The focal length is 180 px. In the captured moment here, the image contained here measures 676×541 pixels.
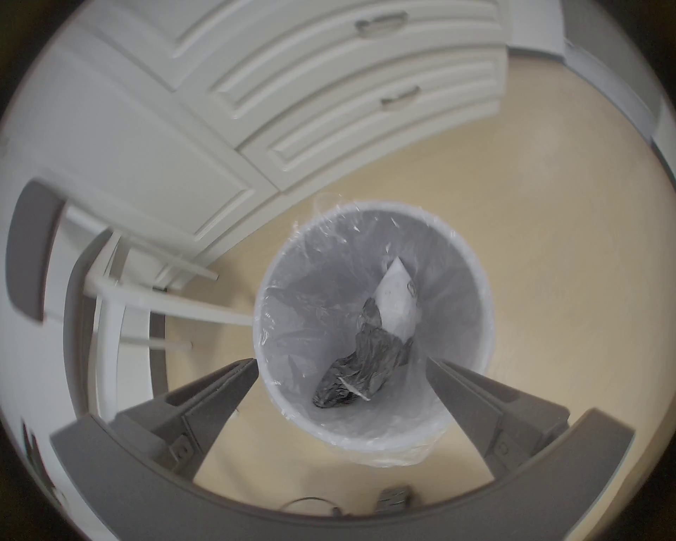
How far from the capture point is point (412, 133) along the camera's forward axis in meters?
0.431

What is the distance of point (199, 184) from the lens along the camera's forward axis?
369 mm

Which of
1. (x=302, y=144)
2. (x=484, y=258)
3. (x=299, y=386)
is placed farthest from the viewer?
(x=302, y=144)

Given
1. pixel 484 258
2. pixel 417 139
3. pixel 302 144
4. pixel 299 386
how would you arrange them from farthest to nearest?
1. pixel 417 139
2. pixel 302 144
3. pixel 484 258
4. pixel 299 386

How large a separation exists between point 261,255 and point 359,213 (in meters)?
0.482

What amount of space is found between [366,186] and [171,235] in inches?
24.94

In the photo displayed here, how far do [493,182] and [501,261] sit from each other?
206mm

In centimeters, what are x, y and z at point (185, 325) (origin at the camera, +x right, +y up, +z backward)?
(-70.4, -24.8, -67.0)

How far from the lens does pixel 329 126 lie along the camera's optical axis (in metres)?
0.360

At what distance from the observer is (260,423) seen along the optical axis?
399 millimetres

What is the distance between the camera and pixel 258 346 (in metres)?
0.171

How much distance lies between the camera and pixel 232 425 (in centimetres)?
43.0

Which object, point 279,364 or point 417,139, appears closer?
point 279,364

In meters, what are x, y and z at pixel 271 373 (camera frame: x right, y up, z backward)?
(-0.066, -0.102, -0.163)

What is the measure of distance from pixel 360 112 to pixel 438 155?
9.55 inches

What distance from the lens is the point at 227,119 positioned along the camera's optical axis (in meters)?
0.262

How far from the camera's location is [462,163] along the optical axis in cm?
37.9

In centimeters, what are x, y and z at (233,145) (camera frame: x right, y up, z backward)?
(-22.9, 27.7, -31.9)

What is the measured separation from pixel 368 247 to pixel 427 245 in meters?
0.061

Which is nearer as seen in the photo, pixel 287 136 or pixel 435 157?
pixel 287 136

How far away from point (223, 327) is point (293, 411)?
0.550m

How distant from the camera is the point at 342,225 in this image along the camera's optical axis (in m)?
0.181
